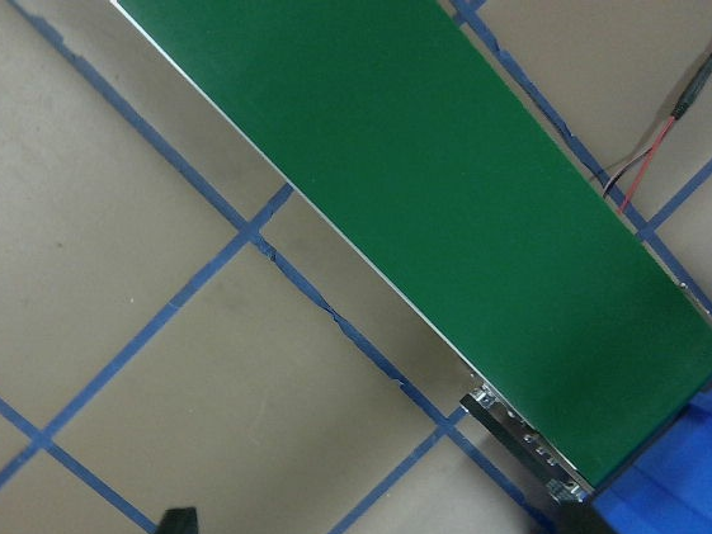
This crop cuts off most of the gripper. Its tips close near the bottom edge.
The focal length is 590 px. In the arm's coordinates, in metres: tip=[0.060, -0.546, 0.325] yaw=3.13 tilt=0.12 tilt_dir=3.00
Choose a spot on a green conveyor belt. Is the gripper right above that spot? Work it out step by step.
Green conveyor belt: pixel (373, 104)
Spot straight below the gripper: (298, 325)
Gap right in the image ≈ 0.050 m
Gap up in the image ≈ 0.160 m
Image right, in the arm's axes = (cos(yaw), sin(yaw)) = (cos(3.13), sin(3.13)) = (-1.000, 0.012)
Image up, in the arm's axes = (-sin(yaw), cos(yaw)) = (-0.012, -1.000)
Move = gap right × image right + gap up × image up = 0.050 × (-1.000, 0.012) + 0.160 × (-0.012, -1.000) = (-0.052, -0.159) m
Goal = tip + move = (0.060, -0.546) + (-0.052, -0.159) = (0.008, -0.705) m
Length of the move = √((-0.052)² + (-0.159)²) = 0.167 m
Lined up (within 0.02 m)? 0.167 ≥ 0.02, so no
